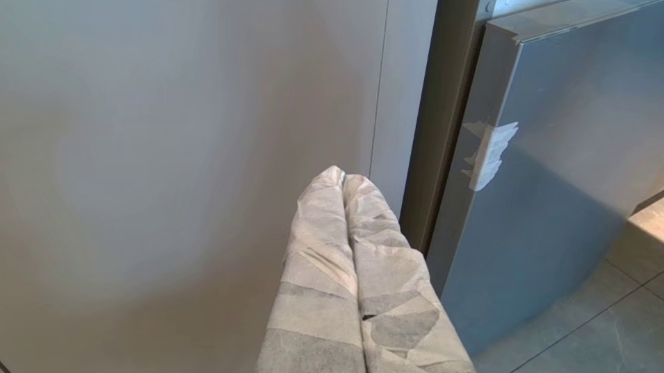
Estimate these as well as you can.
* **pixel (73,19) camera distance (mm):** 285
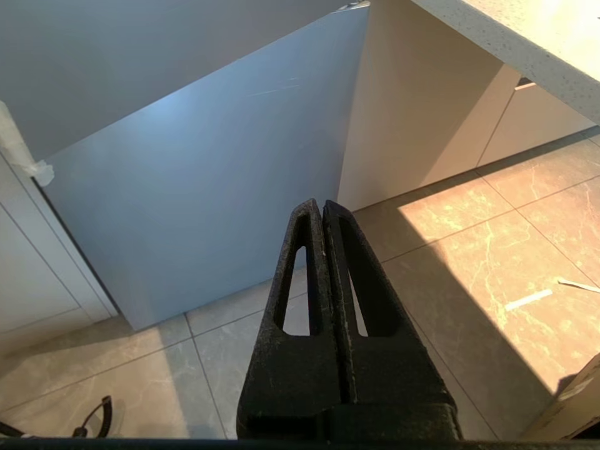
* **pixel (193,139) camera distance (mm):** 735
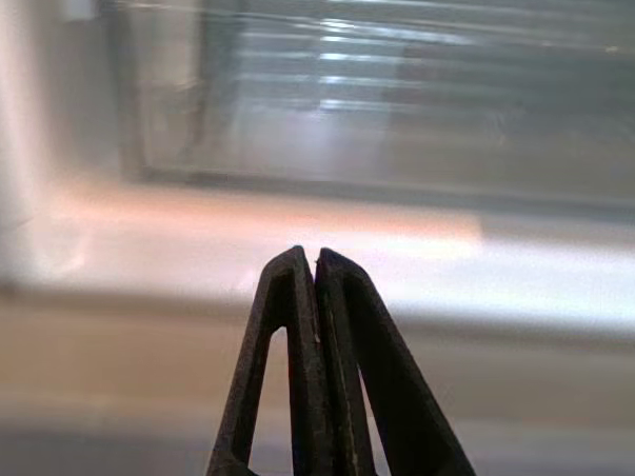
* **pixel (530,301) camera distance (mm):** 360
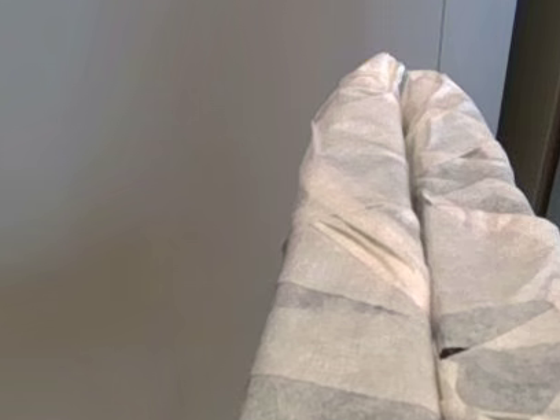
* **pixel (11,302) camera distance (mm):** 547
